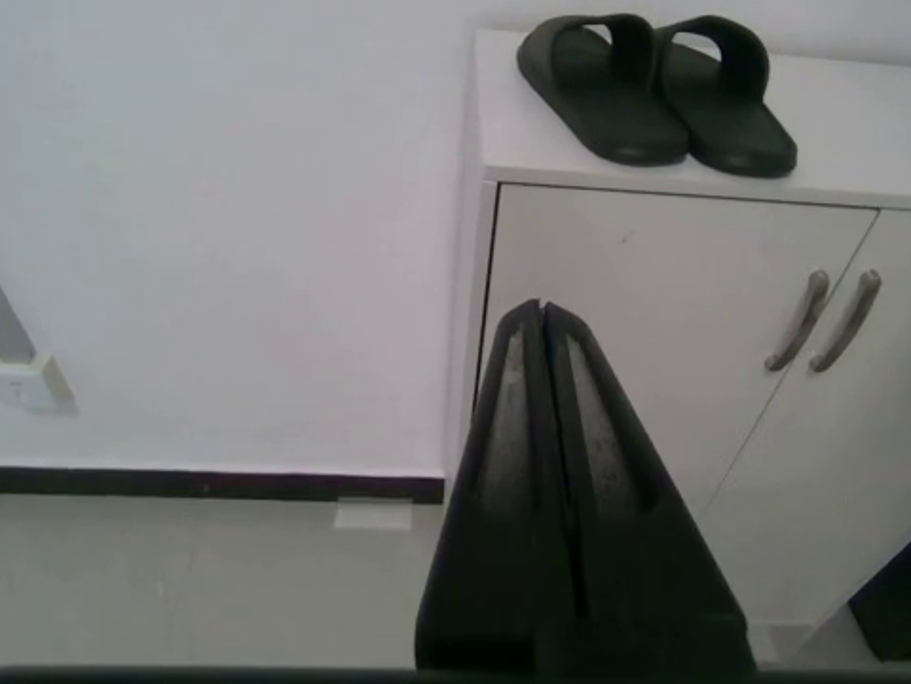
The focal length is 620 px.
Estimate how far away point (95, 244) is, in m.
0.60
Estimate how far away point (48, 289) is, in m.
0.63
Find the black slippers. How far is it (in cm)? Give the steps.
Pixel: (657, 86)
Opposite edges: (522, 75), (764, 99)
Size in pixels = √((764 − 522)² + (99 − 75)²) = 243 px
Physical size ≈ 14.8 cm
Depth = focal length × physical size ÷ size in pixels = 620 × 14.8 ÷ 243 = 37.8 cm
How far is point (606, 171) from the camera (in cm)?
31.6
